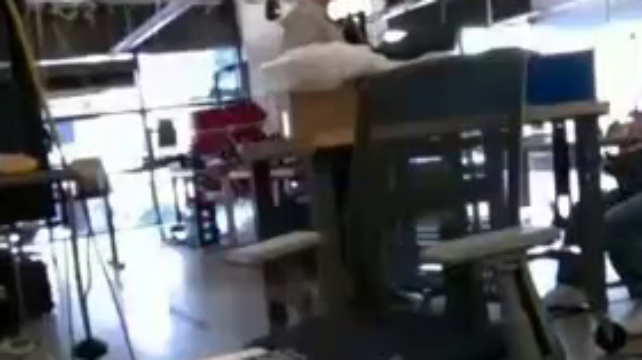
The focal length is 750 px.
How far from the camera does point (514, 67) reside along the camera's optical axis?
1456 millimetres

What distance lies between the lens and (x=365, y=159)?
162.1cm

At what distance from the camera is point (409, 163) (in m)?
1.576

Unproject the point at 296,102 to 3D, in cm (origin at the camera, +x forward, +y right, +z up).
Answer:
(218.0, -7.6, 21.8)

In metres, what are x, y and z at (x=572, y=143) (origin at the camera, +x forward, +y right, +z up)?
(2.574, 0.807, 0.110)

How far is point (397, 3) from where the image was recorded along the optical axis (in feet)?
16.299

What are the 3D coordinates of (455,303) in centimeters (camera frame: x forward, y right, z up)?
(138.5, 24.2, -22.9)

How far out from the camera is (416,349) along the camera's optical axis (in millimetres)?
1290

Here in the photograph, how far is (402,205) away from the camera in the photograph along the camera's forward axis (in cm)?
157.9

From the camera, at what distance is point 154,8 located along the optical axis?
15.579ft

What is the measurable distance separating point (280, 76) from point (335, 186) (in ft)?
1.453

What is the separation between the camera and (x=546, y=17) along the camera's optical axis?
5076 millimetres

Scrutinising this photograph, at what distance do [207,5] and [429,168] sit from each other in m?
3.601

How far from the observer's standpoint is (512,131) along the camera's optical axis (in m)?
1.466
